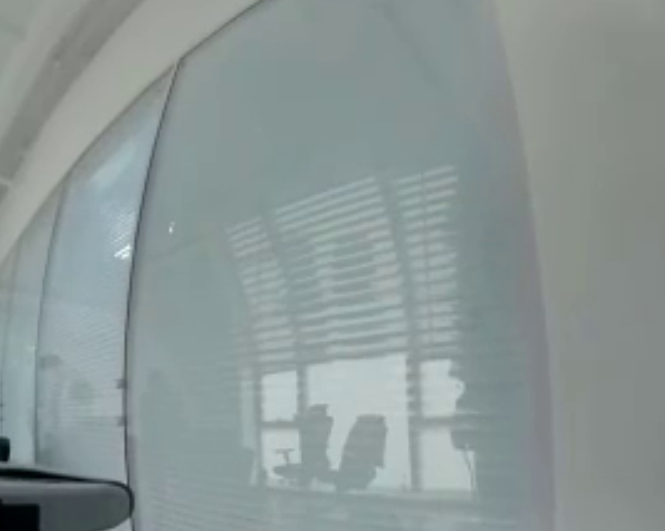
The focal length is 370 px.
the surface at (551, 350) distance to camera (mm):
411
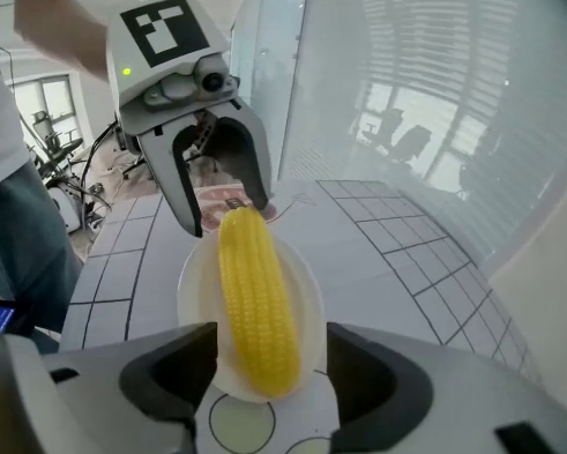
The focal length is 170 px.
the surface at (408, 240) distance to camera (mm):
254
